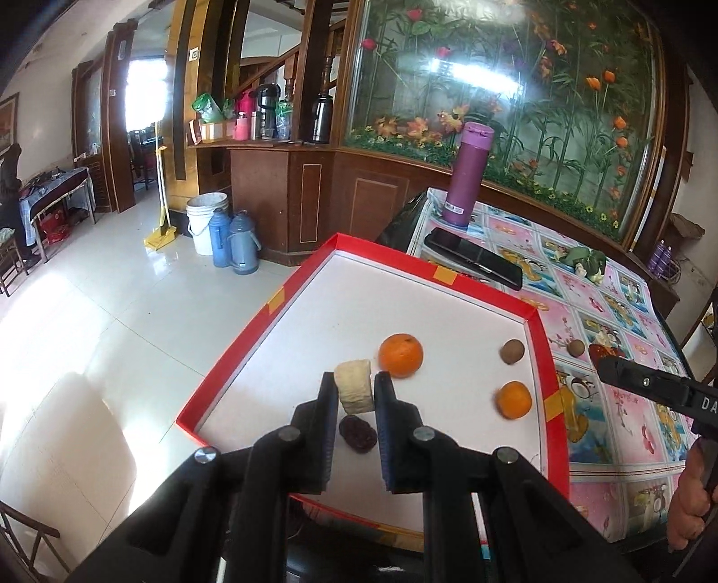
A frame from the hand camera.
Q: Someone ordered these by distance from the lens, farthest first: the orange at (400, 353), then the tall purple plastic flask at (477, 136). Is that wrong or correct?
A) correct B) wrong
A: B) wrong
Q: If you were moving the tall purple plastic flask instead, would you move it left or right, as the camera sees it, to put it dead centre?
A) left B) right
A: A) left
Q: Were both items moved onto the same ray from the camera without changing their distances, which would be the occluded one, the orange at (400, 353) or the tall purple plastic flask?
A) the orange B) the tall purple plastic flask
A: B) the tall purple plastic flask
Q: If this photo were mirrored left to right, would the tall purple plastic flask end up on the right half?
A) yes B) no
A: B) no
